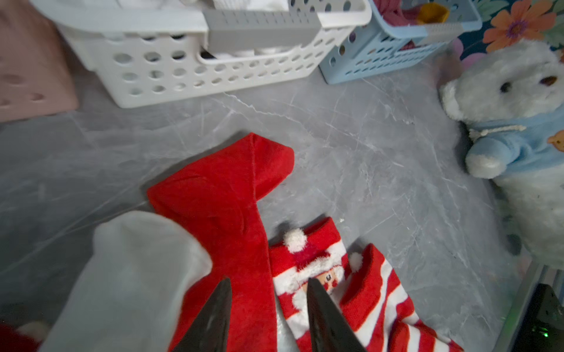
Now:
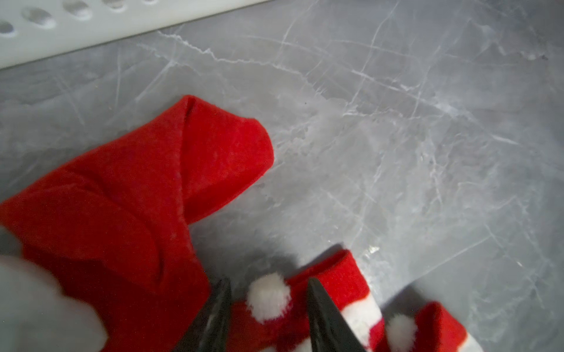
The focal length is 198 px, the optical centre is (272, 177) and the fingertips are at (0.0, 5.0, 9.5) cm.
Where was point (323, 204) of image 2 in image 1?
[316, 195]
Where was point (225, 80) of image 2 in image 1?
[261, 123]
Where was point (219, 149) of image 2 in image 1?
[273, 161]
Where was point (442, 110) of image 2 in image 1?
[369, 147]
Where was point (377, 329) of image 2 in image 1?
[344, 258]
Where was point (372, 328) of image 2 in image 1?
[342, 257]
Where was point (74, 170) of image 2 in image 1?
[195, 170]
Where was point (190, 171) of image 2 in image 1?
[255, 173]
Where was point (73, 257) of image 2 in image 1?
[205, 217]
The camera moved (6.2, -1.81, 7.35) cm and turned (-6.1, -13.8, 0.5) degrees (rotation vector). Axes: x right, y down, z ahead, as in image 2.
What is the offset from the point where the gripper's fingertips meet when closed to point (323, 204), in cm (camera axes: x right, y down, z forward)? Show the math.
Same point in image 1: (316, 195)
Lens distortion: small
Without the rotation = (316, 195) rotated by (6.1, 13.8, -0.5) degrees = (370, 174)
Parallax in x = 370 - 323 = 47 px
Pixels from centre = 370 - 272 = 98 px
Depth = (focal length * move right - pixels from centre * move ahead) / parallax = (198 * 6.2 - 98 * 7.35) / 47 = (1227.6 - 720.3) / 47 = 507.3 / 47 = 10.8 cm
Right of the camera = (x - centre x) * depth / focal length = (323 - 272) * 10.8 / 198 = 2.8 cm
Down from the camera = (y - centre y) * depth / focal length = (204 - 177) * 10.8 / 198 = 1.5 cm
Offset = (right, down, depth) - fingertips = (2.8, 1.5, 10.8) - (0.0, 5.0, 9.5) = (2.8, -3.5, 1.3) cm
Would the fingertips close on that exact spot? no
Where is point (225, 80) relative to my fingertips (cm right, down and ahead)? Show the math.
Same point in image 1: (261, 123)
Lens distortion: small
Without the rotation = (261, 123) rotated by (6.1, 13.8, -0.5) degrees = (309, 98)
Parallax in x = 309 - 225 = 84 px
Pixels from centre = 309 - 272 = 37 px
Depth = (focal length * move right - pixels from centre * move ahead) / parallax = (198 * 6.2 - 37 * 7.35) / 84 = (1227.6 - 271.95) / 84 = 955.65 / 84 = 11.4 cm
Right of the camera ~ -2.7 cm
Down from the camera ~ -5.2 cm
Offset = (right, down, depth) - fingertips = (-2.7, -5.2, 11.4) - (0.0, 5.0, 9.5) = (-2.7, -10.2, 1.9) cm
Would the fingertips close on that exact spot? no
